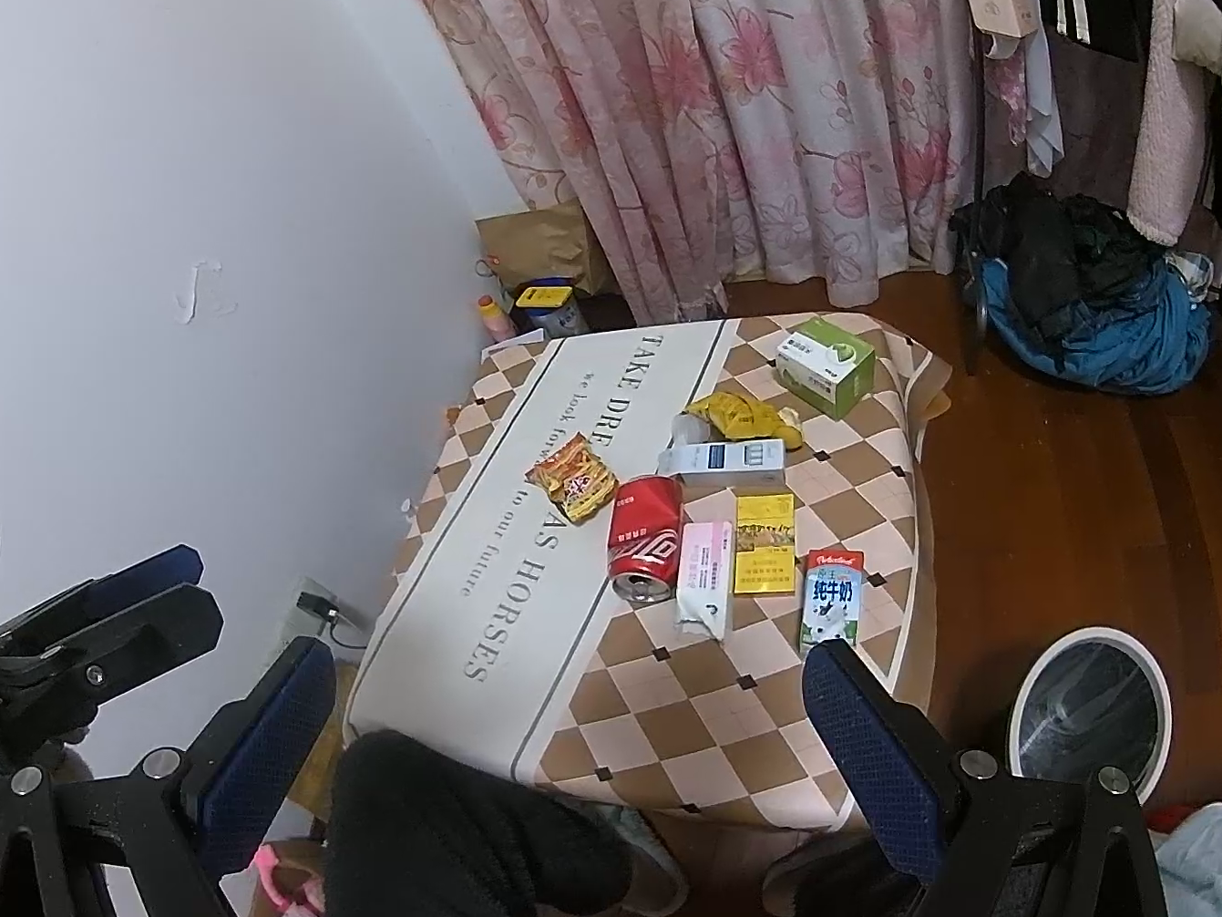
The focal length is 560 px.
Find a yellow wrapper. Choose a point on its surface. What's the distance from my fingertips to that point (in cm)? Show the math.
Where the fingertips would meet: at (573, 637), depth ≈ 12.9 cm
Yellow wrapper: at (733, 412), depth ≈ 52.9 cm
Ahead = object depth − fingertip depth = 52.9 − 12.9 = 40.0 cm
Right of the fingertips ≈ 15.9 cm
Down from the fingertips ≈ -10.4 cm
Straight-line distance = √(ahead² + right² + down²) = √(40.0² + 15.9² + (-10.4)²) = 44.3 cm
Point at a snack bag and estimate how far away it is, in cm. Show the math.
Location: (573, 483)
Opposite edges: (549, 501), (603, 461)
Size in pixels = √((603 − 549)² + (501 − 461)²) = 67 px
Actual size ≈ 7.2 cm
Distance from the camera = focal length × actual size ÷ size in pixels = 560 × 7.2 ÷ 67 = 60.2 cm
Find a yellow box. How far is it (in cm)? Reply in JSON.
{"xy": [765, 544], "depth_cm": 49.3}
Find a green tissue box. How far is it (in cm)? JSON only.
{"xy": [826, 355], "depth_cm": 52.3}
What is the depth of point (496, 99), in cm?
108.4
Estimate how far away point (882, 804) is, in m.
0.074
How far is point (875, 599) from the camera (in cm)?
43.0
